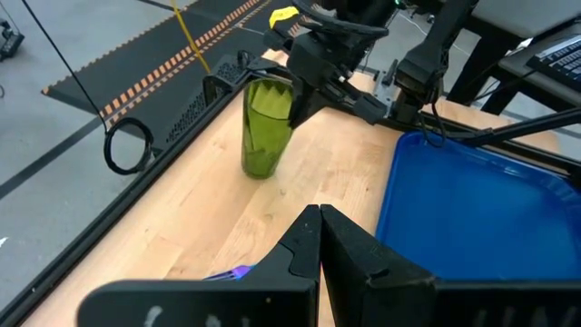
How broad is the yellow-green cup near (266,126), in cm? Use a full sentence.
A grasp on the yellow-green cup near (266,126) requires a jaw opening of about 7.3 centimeters.
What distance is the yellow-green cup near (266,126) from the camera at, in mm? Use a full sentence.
From where the picture was taken, the yellow-green cup near (266,126) is about 413 millimeters away.
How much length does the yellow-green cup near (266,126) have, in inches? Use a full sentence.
Physically, the yellow-green cup near (266,126) is about 6.7 inches in length.
